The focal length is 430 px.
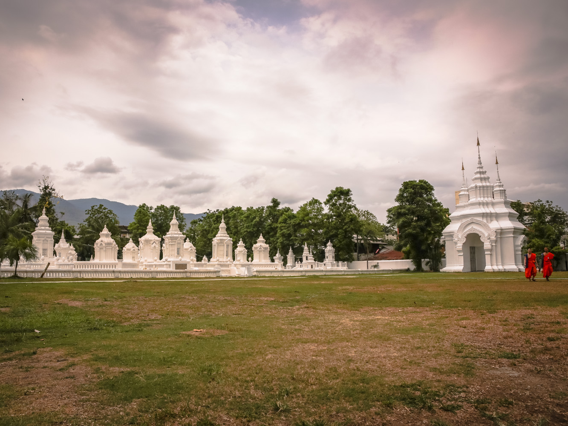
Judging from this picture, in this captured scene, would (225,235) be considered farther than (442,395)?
Yes

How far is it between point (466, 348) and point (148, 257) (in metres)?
41.0

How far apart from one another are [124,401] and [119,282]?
68.1 ft

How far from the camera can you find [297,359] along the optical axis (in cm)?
670

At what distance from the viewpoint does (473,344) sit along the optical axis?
7625 mm

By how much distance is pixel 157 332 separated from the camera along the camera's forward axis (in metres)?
8.95

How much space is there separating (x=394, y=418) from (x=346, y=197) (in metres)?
47.5

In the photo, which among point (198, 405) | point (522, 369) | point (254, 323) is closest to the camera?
point (198, 405)

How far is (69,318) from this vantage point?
10422 mm

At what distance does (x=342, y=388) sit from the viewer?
539 cm

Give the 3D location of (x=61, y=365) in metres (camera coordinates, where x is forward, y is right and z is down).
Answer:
(6.34, -3.32, 2.28)

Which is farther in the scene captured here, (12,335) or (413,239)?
(413,239)

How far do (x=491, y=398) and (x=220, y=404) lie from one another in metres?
3.12

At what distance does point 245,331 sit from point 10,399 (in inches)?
187

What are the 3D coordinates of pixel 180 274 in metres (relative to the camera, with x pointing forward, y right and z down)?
(32.01, -7.80, 4.59)

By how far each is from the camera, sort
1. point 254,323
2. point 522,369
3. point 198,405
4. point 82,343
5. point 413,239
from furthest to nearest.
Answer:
1. point 413,239
2. point 254,323
3. point 82,343
4. point 522,369
5. point 198,405

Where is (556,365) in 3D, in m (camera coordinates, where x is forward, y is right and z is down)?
(6.30, 3.95, 2.21)

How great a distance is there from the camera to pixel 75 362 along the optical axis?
21.4 feet

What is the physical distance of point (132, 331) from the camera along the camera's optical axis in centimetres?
897

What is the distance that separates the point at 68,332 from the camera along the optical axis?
884cm

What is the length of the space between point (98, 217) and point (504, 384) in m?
68.6

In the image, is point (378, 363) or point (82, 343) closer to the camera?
point (378, 363)

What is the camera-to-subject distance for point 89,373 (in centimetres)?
590
